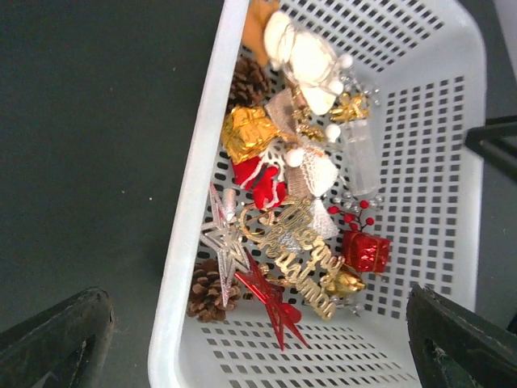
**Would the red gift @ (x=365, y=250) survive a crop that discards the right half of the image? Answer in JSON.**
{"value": "no"}

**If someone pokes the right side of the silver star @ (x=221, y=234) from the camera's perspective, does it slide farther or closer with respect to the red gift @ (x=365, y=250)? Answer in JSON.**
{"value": "farther"}

